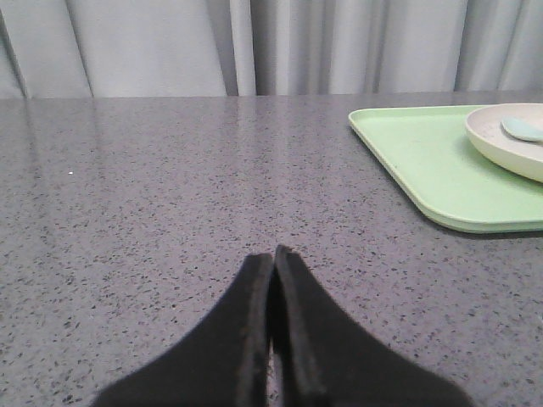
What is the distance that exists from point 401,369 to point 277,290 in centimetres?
4.6

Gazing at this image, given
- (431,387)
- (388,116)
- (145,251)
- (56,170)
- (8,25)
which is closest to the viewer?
(431,387)

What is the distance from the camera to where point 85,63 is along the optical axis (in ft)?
1.953

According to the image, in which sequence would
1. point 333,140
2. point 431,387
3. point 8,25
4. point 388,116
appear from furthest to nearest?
point 8,25 → point 388,116 → point 333,140 → point 431,387

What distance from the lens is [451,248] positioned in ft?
0.859

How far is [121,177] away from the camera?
362 mm

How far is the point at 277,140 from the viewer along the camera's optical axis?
17.64 inches

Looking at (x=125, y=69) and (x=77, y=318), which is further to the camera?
(x=125, y=69)

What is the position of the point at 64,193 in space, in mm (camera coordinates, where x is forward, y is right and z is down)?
(335, -166, 7)

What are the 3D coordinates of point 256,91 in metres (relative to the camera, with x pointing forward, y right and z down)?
(0.643, -0.024, -0.145)

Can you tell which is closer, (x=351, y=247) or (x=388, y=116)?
(x=351, y=247)

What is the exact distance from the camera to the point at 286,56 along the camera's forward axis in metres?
0.613

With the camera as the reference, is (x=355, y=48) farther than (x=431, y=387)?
Yes

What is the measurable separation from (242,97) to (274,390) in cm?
48.3

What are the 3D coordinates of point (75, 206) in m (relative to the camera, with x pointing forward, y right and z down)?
(0.315, -0.148, 0.016)

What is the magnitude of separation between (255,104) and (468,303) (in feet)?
1.386

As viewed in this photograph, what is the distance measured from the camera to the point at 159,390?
5.9 centimetres

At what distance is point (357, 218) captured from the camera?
29.6 centimetres

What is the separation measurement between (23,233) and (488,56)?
25.41 inches

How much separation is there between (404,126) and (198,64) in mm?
309

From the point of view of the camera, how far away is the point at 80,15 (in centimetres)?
56.7

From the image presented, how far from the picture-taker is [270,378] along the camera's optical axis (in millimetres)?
196

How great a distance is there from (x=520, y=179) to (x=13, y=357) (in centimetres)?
36.8
